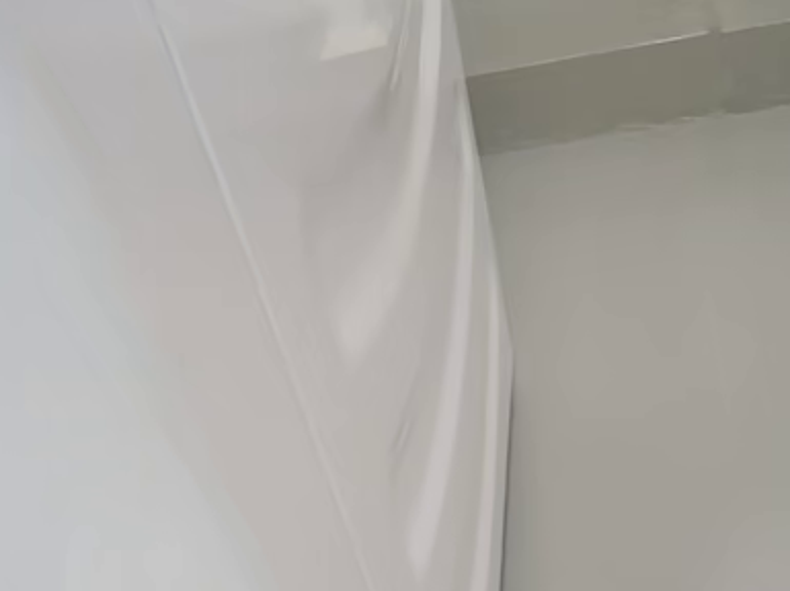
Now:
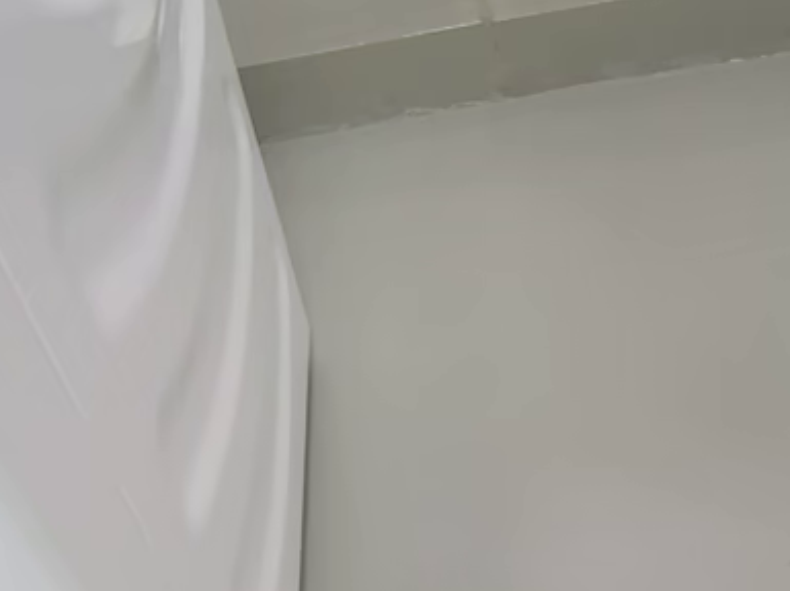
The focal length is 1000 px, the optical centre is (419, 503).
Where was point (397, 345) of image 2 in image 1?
[602, 377]
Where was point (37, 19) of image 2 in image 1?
[302, 1]
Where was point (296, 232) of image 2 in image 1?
[494, 252]
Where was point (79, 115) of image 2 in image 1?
[333, 113]
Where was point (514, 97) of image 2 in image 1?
[731, 115]
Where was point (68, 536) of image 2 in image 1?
out of view
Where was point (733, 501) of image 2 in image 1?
out of view
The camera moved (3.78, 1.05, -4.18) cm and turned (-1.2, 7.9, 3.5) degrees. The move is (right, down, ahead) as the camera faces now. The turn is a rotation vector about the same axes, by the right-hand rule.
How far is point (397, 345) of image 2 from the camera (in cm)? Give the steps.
Same point in image 1: (602, 377)
Lens distortion: small
With the camera's turn undone = (602, 377) rotated by (1.2, -7.9, -3.5) degrees = (454, 351)
Disparity in x = 454 - 397 = 57 px
Pixels from centre = 454 - 419 = 35 px
Depth = (focal length * move right - pixels from centre * move ahead) / disparity = (1000 * 3.78 - 35 * (-4.18)) / 57 = (3780 - (-146.3)) / 57 = 3926.3 / 57 = 68.9 cm
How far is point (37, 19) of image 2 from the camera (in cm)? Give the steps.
Same point in image 1: (302, 1)
Lens distortion: too large to triangulate
Estimated depth: about 27.7 cm
